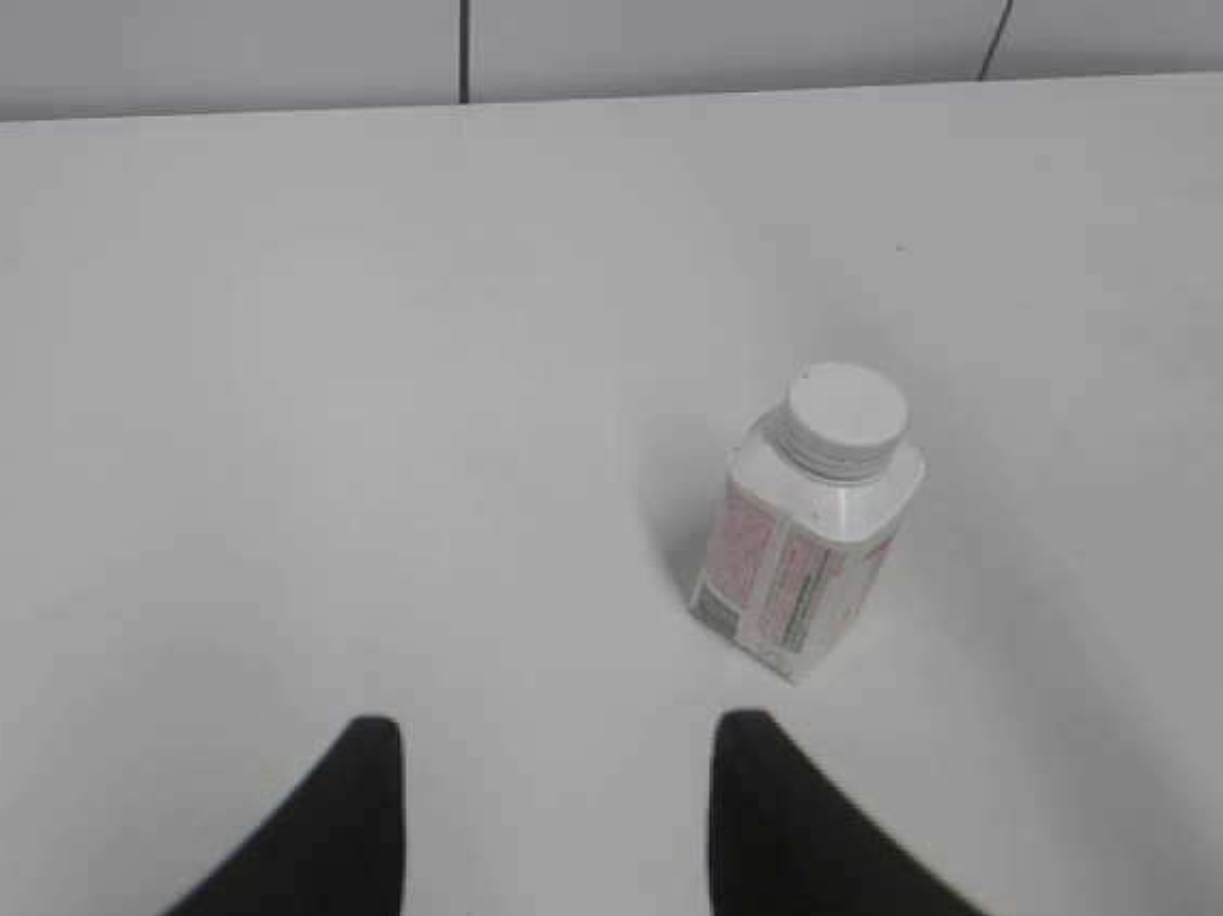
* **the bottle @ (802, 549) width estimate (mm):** 59
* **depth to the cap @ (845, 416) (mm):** 323
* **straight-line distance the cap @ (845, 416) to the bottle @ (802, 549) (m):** 0.046
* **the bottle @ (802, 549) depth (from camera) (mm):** 341
